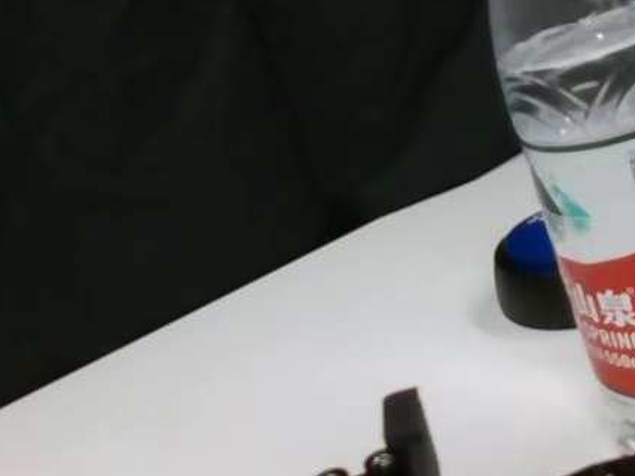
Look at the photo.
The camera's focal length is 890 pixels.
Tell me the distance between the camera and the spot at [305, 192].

650 millimeters

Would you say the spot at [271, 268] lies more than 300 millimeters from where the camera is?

yes

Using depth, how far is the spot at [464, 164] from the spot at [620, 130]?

412 millimeters

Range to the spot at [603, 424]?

342 millimeters

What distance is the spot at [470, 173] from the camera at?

661 millimeters

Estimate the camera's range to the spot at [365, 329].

499 millimeters

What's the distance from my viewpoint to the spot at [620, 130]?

248 millimeters

